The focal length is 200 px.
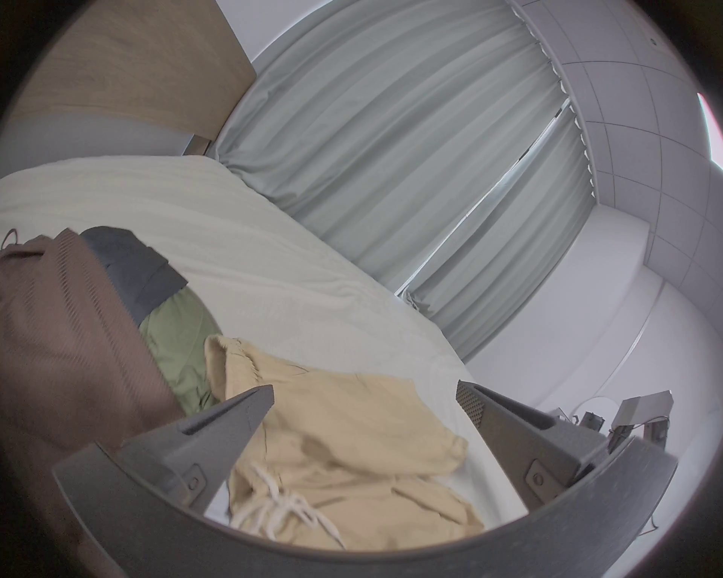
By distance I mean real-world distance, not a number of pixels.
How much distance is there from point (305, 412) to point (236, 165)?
1.102 m

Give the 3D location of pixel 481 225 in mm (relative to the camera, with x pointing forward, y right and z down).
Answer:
(1225, 856, -454)

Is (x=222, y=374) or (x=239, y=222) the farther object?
(x=239, y=222)

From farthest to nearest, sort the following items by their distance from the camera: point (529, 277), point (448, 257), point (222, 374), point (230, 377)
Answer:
point (529, 277) → point (448, 257) → point (222, 374) → point (230, 377)

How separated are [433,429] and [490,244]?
4.525 feet

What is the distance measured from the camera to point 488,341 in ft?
6.149

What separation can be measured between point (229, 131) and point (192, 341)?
3.500 feet

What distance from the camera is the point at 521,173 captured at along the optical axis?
1048 mm

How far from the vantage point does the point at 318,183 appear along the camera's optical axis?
3.024 ft

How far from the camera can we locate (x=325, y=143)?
823mm

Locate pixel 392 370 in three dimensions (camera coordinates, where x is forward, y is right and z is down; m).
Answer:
(0.469, 0.078, 0.207)

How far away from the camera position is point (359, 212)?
3.440 ft

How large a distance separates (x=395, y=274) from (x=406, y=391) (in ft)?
3.092

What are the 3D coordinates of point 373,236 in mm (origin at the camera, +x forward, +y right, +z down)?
(1137, 71, -317)

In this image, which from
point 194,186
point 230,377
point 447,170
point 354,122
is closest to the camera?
point 230,377

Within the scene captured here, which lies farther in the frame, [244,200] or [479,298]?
[479,298]

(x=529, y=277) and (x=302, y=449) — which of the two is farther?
(x=529, y=277)

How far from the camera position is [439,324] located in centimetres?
166.2

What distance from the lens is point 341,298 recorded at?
23.92 inches

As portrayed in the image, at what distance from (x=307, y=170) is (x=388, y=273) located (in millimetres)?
789

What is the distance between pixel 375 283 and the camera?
1178 millimetres

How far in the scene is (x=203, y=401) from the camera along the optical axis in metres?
0.130

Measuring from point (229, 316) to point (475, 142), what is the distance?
57.99 inches
